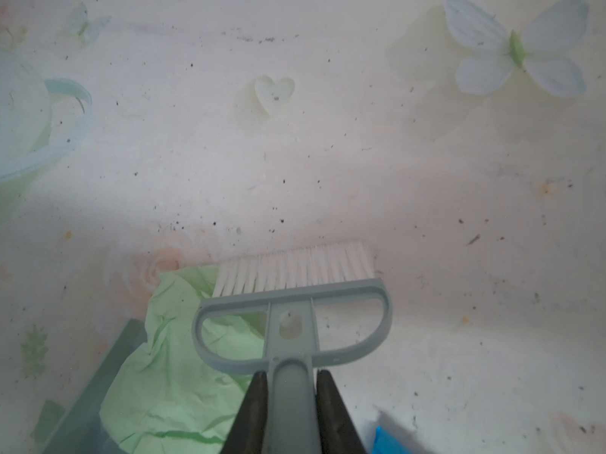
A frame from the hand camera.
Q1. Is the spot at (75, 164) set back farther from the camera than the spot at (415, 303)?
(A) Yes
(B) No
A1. A

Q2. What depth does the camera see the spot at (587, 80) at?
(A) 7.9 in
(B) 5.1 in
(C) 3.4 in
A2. A

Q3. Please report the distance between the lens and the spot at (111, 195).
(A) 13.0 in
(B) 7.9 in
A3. B

